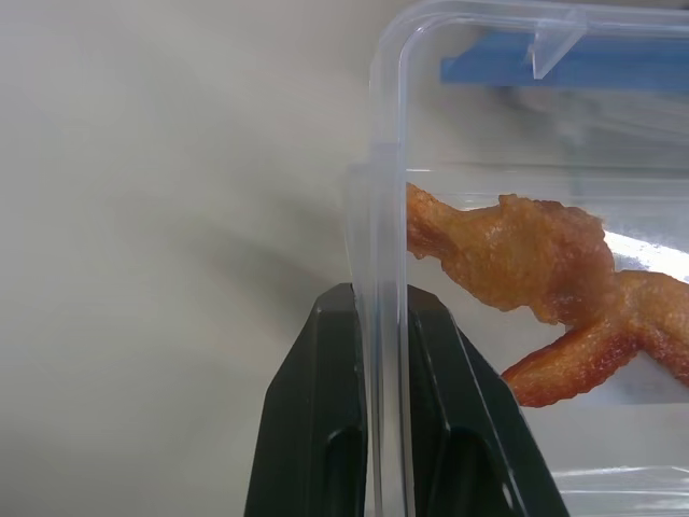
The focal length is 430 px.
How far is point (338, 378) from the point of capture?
64 millimetres

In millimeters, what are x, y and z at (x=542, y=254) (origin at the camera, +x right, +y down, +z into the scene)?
(47, -1, 101)

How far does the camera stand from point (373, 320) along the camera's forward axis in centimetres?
7.9

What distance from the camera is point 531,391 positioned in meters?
0.10

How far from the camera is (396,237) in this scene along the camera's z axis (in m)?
0.09

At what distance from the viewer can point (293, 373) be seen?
6.6 cm

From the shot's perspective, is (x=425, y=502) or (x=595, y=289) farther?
(x=595, y=289)

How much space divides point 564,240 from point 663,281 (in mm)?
26

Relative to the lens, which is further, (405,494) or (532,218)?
(532,218)

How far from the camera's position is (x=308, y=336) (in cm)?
7.1

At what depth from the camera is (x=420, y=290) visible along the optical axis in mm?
83

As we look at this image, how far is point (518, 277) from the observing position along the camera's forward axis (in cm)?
10.1

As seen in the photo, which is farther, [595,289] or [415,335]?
[595,289]

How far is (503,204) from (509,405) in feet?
0.19

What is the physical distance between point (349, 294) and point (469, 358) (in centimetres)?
2.4

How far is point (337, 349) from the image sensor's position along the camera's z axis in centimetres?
6.8

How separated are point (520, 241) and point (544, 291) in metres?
0.01

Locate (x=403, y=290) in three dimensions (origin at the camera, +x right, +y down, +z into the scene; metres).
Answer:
(0.011, 0.006, 0.080)

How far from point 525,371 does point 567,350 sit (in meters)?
0.01

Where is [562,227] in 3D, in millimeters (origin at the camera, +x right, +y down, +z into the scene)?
(53, -8, 103)
